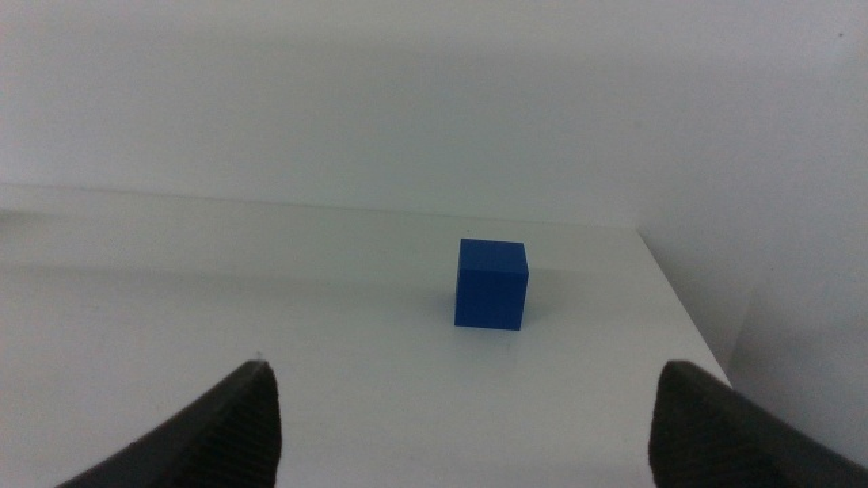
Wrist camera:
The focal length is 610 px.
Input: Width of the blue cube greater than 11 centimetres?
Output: no
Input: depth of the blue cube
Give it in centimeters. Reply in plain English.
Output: It's roughly 44.1 centimetres from the lens.
